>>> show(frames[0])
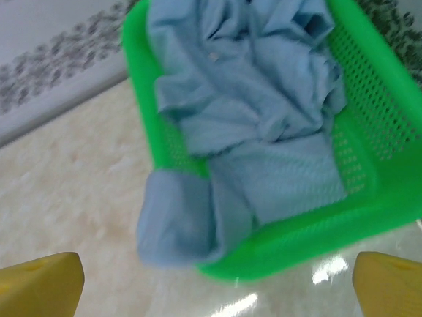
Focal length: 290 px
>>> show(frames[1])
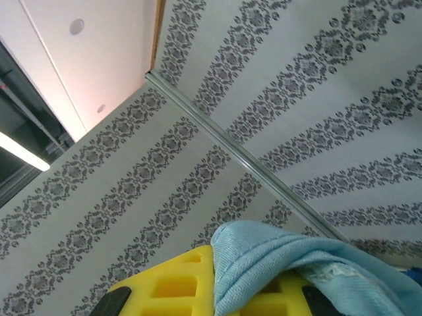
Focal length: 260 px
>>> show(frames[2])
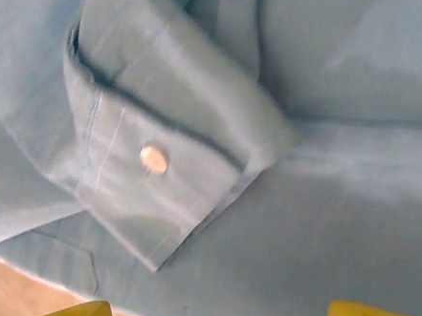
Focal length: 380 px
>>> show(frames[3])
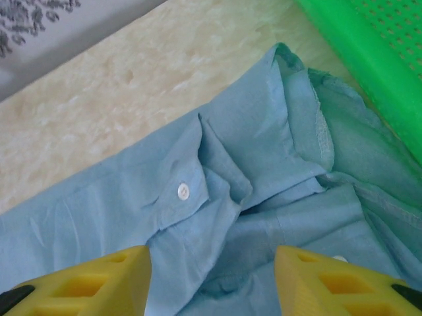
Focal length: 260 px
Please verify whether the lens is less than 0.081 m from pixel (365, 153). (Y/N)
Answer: N
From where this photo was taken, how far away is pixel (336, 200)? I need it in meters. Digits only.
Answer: 0.164
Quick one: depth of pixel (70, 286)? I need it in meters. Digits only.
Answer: 0.068
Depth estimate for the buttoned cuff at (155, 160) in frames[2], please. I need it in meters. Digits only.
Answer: 0.135
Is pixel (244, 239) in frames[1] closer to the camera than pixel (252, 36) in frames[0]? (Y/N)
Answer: Y
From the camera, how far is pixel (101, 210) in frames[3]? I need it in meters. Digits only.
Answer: 0.240
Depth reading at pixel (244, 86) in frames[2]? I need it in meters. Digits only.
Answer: 0.114
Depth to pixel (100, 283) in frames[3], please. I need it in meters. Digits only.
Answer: 0.070
